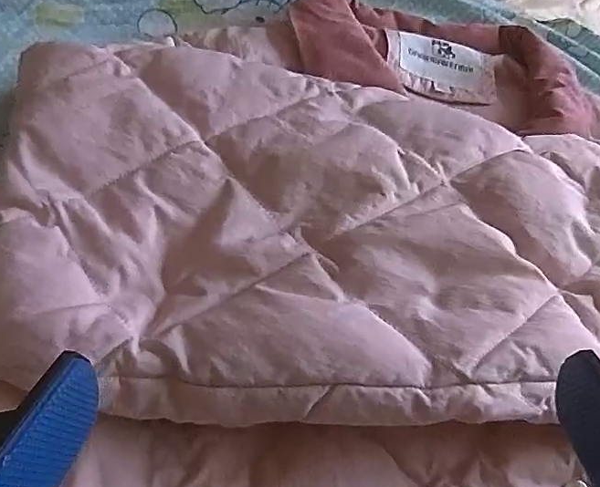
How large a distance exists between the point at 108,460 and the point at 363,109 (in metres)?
0.194

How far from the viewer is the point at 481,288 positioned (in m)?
0.212

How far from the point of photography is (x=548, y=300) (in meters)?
0.215

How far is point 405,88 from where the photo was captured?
38.2 centimetres

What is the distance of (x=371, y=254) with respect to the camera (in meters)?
0.214

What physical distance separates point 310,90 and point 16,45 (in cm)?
22.4

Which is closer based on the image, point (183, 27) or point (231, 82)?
point (231, 82)

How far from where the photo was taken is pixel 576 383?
100mm

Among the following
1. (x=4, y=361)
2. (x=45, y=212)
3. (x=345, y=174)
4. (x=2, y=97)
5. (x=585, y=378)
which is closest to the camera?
(x=585, y=378)

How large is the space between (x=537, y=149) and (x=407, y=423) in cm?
20.4

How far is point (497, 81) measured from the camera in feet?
1.311

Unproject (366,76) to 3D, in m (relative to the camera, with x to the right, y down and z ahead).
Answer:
(0.041, -0.104, 0.337)

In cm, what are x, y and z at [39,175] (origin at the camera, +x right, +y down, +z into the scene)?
(-10.8, -2.7, 21.5)

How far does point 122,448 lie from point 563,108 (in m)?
0.350

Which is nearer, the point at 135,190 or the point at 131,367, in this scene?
the point at 131,367

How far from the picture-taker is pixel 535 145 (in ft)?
1.037

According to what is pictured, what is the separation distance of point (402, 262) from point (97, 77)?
0.164 m

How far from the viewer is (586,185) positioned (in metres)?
0.268

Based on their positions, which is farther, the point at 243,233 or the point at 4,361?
the point at 243,233

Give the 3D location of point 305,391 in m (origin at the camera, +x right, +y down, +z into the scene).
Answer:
(0.002, 0.049, 0.180)

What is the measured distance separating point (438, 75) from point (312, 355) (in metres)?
0.277

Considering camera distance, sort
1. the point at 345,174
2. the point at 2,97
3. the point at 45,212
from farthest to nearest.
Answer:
the point at 2,97, the point at 345,174, the point at 45,212

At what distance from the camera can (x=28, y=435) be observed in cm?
8.3
